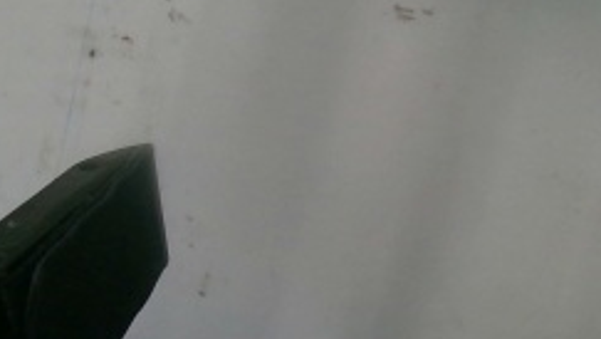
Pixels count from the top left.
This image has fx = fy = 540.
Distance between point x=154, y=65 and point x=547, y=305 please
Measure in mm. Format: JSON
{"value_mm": 193}
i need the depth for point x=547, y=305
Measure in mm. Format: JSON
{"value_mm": 209}
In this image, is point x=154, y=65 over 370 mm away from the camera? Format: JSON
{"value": false}
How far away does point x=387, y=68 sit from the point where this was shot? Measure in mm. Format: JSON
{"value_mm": 220}
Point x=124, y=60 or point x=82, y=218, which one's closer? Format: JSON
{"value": "point x=82, y=218"}
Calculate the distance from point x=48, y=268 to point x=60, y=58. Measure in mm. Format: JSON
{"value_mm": 205}
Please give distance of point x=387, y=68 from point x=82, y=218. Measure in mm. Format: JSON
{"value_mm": 167}
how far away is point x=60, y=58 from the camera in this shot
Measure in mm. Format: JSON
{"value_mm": 247}
